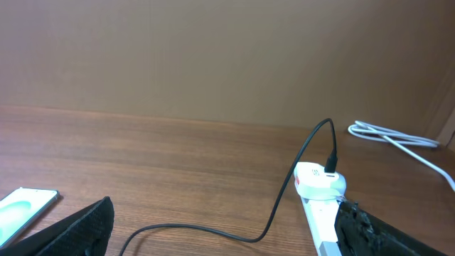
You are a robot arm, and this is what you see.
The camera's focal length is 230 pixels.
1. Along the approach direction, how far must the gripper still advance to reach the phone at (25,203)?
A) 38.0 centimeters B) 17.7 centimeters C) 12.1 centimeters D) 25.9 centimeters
B) 17.7 centimeters
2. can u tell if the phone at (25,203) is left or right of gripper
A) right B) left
B) left
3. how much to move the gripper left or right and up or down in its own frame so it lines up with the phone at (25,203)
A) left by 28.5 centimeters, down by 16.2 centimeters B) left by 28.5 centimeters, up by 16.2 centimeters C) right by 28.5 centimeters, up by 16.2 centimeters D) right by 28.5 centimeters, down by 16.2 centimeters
A) left by 28.5 centimeters, down by 16.2 centimeters
